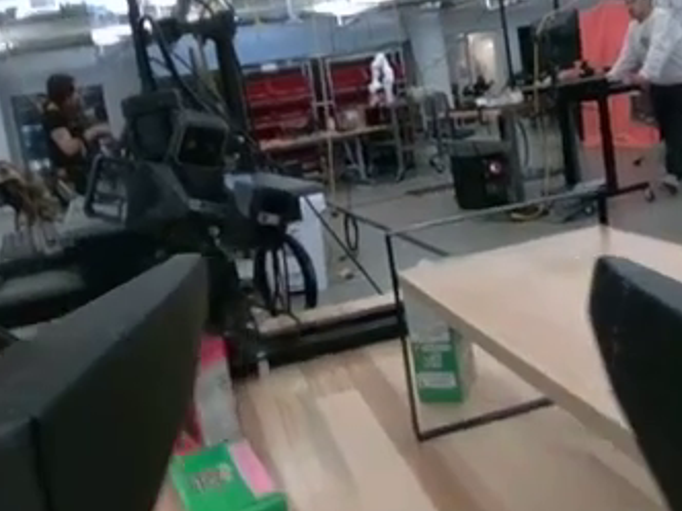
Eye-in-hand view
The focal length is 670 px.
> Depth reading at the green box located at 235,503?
approx. 311 millimetres
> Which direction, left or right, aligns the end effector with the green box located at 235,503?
left
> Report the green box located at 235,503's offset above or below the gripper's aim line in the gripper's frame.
down 200 millimetres
